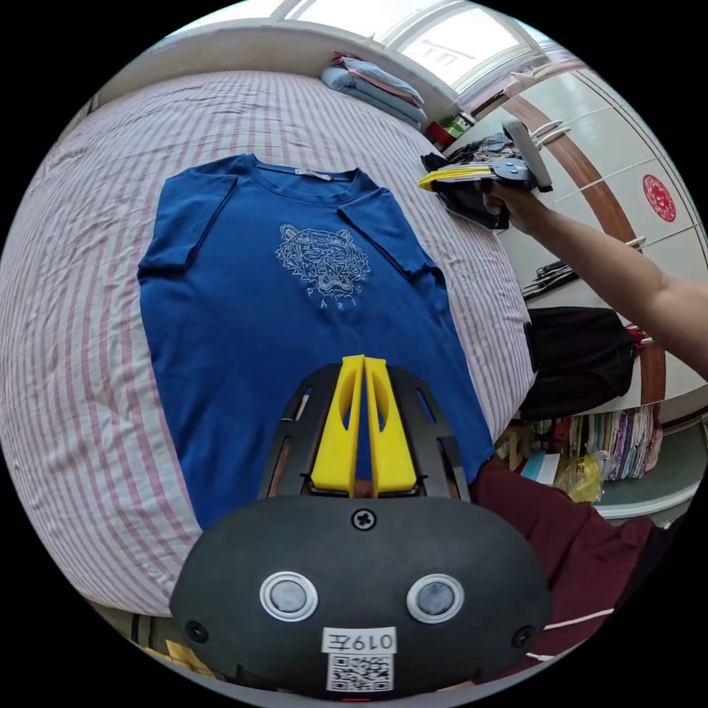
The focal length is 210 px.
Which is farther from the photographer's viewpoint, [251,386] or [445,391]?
[445,391]

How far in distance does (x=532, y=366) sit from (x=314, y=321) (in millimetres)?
1709

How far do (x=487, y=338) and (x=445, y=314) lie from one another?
0.36 meters

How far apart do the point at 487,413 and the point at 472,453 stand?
0.22m

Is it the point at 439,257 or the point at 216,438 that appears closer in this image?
the point at 216,438

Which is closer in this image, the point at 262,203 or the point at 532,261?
the point at 262,203

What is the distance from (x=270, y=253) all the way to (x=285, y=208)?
19.8 centimetres

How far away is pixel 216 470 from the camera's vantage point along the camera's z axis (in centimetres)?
33.4

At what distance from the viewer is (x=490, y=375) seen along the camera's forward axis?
0.89 m

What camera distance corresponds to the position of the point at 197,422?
13.48 inches

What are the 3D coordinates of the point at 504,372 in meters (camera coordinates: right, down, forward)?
(0.815, 0.074, 0.976)

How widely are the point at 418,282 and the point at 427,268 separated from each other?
0.09 metres

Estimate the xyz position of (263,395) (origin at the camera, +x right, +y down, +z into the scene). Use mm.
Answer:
(-200, 80, 419)

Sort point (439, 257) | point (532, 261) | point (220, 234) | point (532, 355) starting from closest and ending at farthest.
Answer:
1. point (220, 234)
2. point (439, 257)
3. point (532, 355)
4. point (532, 261)

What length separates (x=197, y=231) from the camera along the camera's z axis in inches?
15.00

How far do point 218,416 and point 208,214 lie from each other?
52.8 centimetres

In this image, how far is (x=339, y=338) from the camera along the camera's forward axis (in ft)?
1.76

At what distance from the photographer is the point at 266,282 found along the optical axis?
1.516 feet

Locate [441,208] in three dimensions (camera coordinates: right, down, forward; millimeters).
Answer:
(540, -952, 1052)

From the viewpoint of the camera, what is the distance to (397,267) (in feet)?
2.27

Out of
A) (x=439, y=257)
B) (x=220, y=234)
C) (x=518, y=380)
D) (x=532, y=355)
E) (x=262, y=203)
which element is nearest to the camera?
(x=220, y=234)

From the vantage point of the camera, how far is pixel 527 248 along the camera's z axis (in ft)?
6.79

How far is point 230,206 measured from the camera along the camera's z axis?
0.44 m
